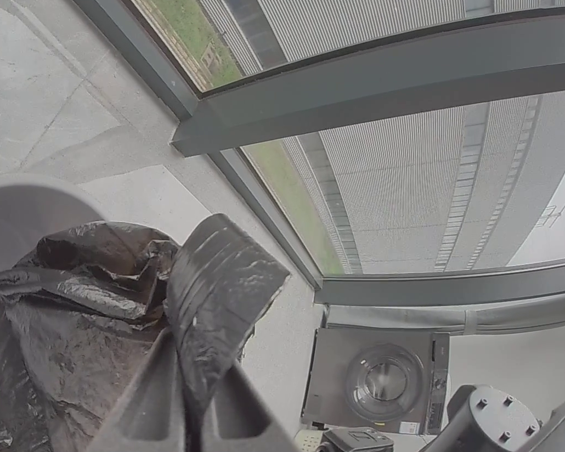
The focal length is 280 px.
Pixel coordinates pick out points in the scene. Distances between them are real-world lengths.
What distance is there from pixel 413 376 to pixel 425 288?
0.519 metres

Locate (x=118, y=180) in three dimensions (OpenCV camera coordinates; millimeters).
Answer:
(-323, -85, 497)

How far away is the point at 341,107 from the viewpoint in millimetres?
523

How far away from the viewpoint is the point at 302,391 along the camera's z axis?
5.765 ft

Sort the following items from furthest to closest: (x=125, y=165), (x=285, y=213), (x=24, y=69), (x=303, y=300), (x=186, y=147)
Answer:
(x=303, y=300), (x=285, y=213), (x=186, y=147), (x=125, y=165), (x=24, y=69)

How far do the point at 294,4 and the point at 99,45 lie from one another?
0.417 meters

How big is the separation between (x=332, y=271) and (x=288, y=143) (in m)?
1.096

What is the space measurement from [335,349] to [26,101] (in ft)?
6.601

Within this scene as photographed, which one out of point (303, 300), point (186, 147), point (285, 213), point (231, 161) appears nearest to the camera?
point (186, 147)

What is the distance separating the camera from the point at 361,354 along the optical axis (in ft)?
5.935

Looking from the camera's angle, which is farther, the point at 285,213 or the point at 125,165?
the point at 285,213

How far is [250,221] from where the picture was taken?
105.5cm

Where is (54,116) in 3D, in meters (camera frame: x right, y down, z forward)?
(-0.379, -0.183, 0.354)

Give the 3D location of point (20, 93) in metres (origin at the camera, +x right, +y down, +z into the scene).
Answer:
(-0.403, -0.205, 0.289)

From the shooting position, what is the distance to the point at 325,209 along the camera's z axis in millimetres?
1142

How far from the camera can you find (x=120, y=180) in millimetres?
501

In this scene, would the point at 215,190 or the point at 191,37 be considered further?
the point at 215,190

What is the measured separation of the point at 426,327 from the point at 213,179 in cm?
179.9

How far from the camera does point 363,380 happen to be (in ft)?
5.736

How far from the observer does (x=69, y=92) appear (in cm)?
37.8

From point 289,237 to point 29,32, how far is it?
1.183 metres

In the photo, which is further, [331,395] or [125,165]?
[331,395]

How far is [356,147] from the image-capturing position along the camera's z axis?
2.711ft
